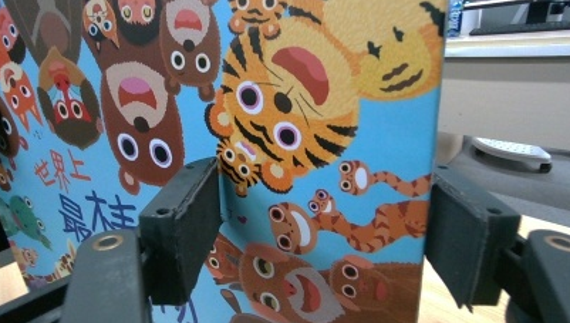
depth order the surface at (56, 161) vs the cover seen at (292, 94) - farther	The surface at (56, 161)
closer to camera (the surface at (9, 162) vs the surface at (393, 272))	The surface at (393, 272)
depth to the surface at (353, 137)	3.4 inches
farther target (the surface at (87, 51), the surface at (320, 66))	The surface at (87, 51)
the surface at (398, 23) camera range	2.8 inches
